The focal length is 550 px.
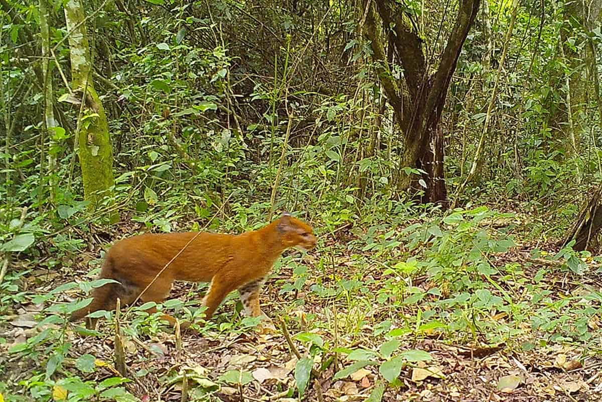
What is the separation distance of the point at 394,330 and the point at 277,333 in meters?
1.32

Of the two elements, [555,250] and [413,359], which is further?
[555,250]

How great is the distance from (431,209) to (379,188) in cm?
118

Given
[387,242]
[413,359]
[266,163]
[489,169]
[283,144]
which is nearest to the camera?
[413,359]

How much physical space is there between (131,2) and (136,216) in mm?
3951

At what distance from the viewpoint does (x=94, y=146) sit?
16.7 ft

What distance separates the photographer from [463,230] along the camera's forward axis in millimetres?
3881

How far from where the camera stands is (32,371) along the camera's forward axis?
253 centimetres

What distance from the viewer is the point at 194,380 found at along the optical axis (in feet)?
8.53

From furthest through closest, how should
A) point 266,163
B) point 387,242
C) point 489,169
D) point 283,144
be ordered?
point 489,169
point 266,163
point 283,144
point 387,242

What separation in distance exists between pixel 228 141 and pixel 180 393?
3.57m

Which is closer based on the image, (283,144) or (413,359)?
(413,359)

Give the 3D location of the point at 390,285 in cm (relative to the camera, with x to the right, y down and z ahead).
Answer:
(61, 58, 377)

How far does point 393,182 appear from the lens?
671 cm

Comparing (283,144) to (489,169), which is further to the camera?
(489,169)

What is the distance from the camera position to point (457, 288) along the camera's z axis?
12.6 ft

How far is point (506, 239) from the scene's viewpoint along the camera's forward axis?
434 cm

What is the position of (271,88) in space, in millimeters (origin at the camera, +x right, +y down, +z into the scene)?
(-420, -1614, 7910)

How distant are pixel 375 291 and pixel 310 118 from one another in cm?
472

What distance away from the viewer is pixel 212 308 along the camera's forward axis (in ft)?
12.4

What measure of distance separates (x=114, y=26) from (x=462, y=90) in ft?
16.3

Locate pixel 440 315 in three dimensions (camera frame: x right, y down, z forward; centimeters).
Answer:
(87, 71, 345)

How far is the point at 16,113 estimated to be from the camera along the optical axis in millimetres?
5770
